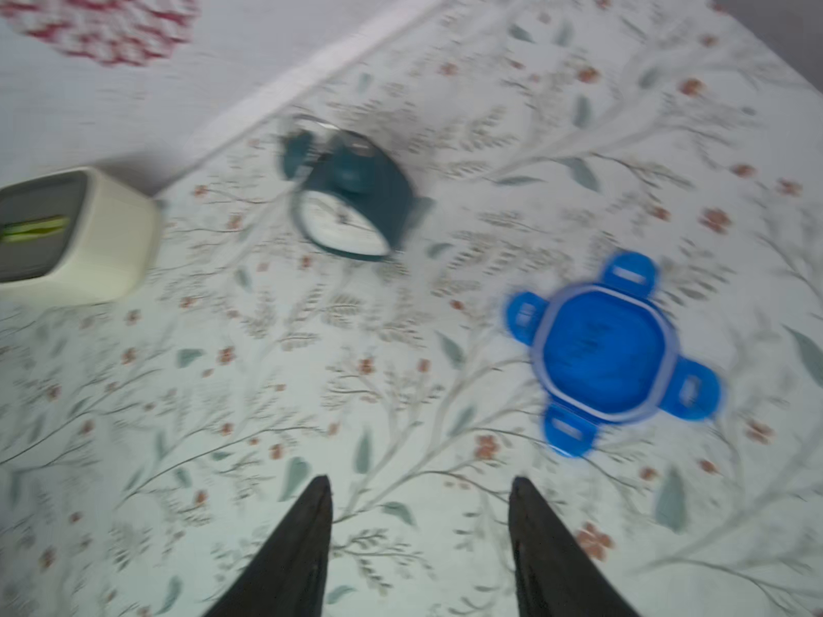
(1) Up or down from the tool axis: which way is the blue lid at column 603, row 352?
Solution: down
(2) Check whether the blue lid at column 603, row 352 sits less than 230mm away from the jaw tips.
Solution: yes
